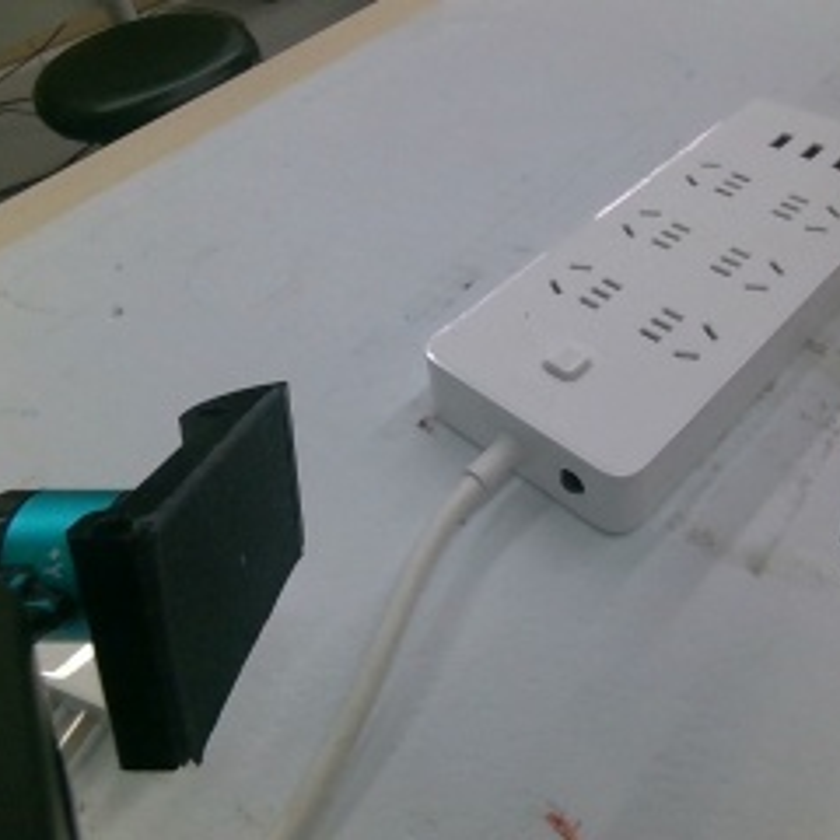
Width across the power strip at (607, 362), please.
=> Approximately 9.0 centimetres.
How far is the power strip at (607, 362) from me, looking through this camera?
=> Approximately 24.0 centimetres.
